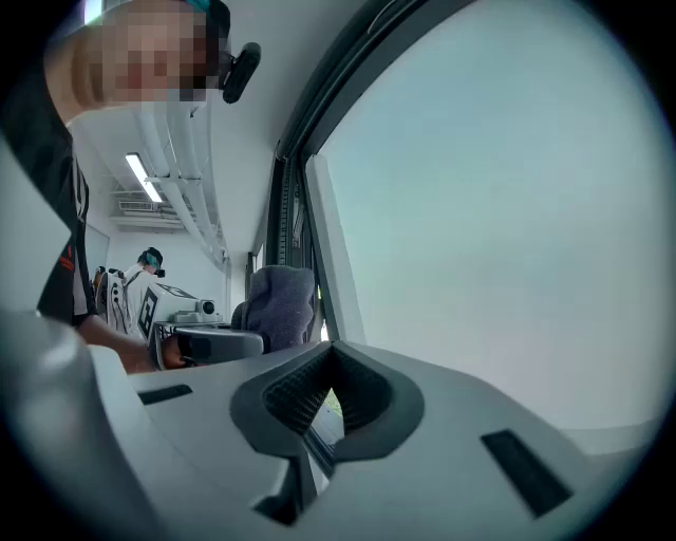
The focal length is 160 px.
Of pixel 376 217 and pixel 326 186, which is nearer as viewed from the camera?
pixel 376 217

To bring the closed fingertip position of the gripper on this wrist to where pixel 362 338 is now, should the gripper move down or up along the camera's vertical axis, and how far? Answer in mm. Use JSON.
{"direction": "down", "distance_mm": 124}

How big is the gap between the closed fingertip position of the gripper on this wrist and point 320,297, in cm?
31.9

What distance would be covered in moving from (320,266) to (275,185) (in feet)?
0.92

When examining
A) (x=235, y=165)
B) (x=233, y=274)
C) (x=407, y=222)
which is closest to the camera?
(x=407, y=222)

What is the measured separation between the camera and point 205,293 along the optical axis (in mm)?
2388

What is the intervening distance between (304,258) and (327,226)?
11.0 cm

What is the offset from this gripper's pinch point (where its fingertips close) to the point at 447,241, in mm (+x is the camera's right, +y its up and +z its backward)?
(166, 89, -93)

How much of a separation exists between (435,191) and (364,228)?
0.532 feet

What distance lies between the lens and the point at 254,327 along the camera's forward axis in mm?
140

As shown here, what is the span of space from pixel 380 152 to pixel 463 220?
0.20 m

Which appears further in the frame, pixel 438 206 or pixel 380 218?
pixel 380 218

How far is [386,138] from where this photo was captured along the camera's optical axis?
0.25m

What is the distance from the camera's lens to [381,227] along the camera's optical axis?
29.9 cm

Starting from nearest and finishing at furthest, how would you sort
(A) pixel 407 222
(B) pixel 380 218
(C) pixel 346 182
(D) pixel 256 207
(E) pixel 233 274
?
(A) pixel 407 222 → (B) pixel 380 218 → (C) pixel 346 182 → (D) pixel 256 207 → (E) pixel 233 274

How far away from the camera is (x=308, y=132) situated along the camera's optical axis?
360 mm

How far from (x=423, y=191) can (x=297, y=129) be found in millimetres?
350

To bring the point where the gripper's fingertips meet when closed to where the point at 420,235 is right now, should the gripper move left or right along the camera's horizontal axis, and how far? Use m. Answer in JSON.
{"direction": "right", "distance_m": 0.141}

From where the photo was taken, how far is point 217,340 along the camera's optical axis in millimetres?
118

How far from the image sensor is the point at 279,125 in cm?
39.3

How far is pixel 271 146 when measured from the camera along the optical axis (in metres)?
0.47

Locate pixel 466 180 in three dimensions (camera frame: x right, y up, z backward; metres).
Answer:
(0.172, 0.115, -0.161)

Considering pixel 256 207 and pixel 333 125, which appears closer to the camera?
pixel 333 125

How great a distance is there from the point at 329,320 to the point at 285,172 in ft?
1.46

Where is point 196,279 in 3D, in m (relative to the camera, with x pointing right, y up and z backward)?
(-2.519, -0.230, -2.337)

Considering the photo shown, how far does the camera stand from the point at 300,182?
44.6 centimetres

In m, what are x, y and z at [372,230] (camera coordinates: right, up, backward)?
(0.074, 0.074, -0.320)
